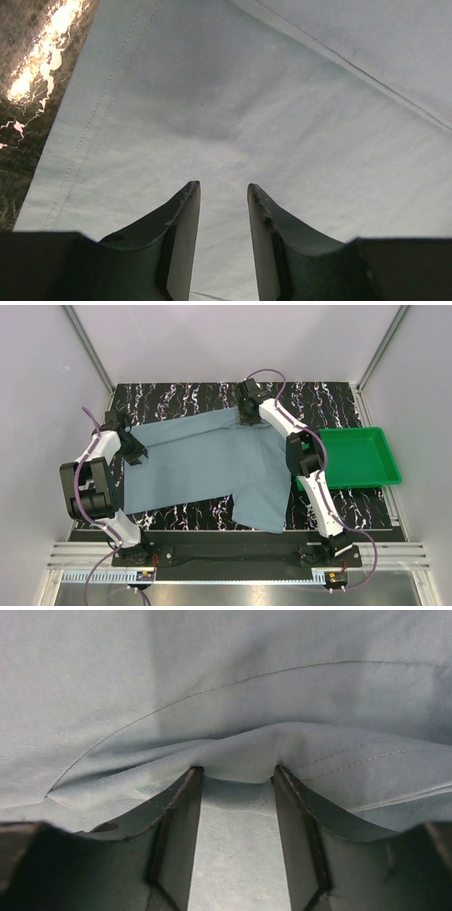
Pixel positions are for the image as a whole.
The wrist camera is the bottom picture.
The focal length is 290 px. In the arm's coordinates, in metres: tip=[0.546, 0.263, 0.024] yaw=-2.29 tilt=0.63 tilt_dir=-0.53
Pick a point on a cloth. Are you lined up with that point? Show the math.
Cloth: pixel (244, 644)
Spot straight below the gripper: (237, 773)
Gap right in the picture ≈ 0.004 m
Gap up in the picture ≈ 0.064 m
Picture right, in the arm's axes = (cos(yaw), sin(yaw)) = (cos(-2.29), sin(-2.29)) = (-0.659, -0.752)
Picture up, in the arm's axes = (-sin(yaw), cos(yaw)) = (0.752, -0.659)
Move = gap right * picture right + gap up * picture up = 0.004 * (-0.659, -0.752) + 0.064 * (0.752, -0.659) = (0.045, -0.045) m
Target = tip + move = (0.546, 0.263) + (0.045, -0.045) = (0.591, 0.218) m
Length of the move = sqrt(0.045^2 + (-0.045)^2) = 0.064 m
Lined up (within 0.02 m)? 0.064 >= 0.02, so no
